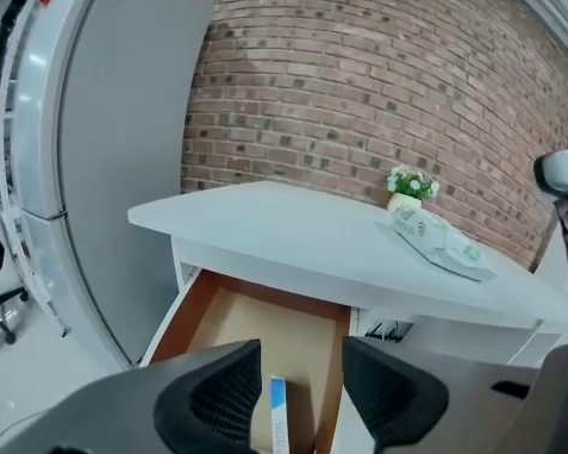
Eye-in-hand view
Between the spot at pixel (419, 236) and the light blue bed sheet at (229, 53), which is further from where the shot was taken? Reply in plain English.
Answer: I'd need a view that shows the light blue bed sheet, and this one doesn't.
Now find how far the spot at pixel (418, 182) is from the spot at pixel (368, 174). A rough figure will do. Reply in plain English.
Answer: The actual distance between the spot at pixel (368, 174) and the spot at pixel (418, 182) is close to 195 millimetres.
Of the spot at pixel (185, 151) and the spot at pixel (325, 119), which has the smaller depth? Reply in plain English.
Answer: In the depth comparison of the spot at pixel (185, 151) and the spot at pixel (325, 119), the closer one is the spot at pixel (325, 119).
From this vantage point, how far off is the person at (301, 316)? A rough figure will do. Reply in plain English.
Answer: I can't tell, because I don't see any person.
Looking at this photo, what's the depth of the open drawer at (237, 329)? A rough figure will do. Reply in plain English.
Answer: Looking through the camera, the open drawer at (237, 329) is about 323 millimetres away.
